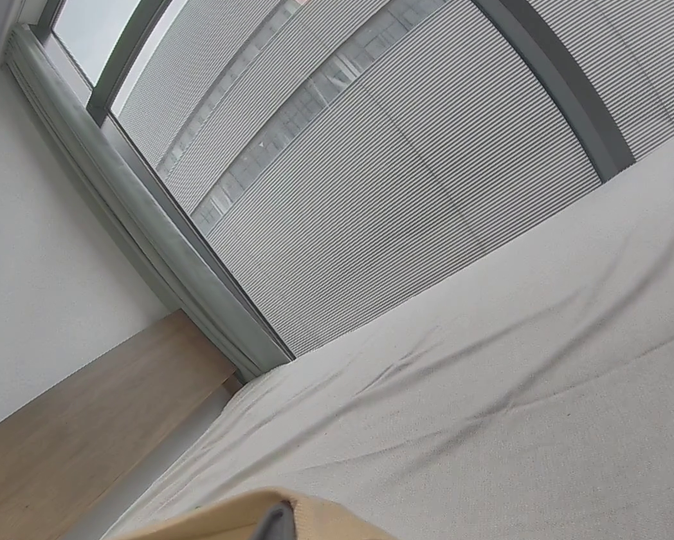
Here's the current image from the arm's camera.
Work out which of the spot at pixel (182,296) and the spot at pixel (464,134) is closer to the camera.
The spot at pixel (464,134)
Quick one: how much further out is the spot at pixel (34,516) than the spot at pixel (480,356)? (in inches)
3.0 inches
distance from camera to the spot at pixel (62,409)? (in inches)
31.7 inches
